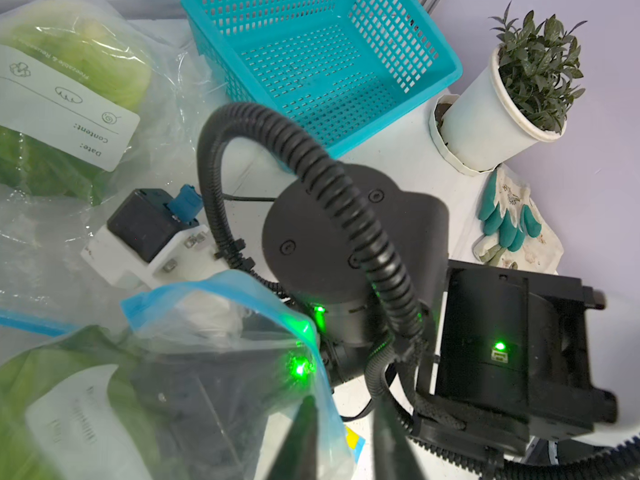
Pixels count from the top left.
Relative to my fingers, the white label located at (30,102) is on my left.
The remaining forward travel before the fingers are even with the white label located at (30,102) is 17.5 centimeters.
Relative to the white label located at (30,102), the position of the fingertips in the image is lower.
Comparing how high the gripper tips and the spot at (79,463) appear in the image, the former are higher.
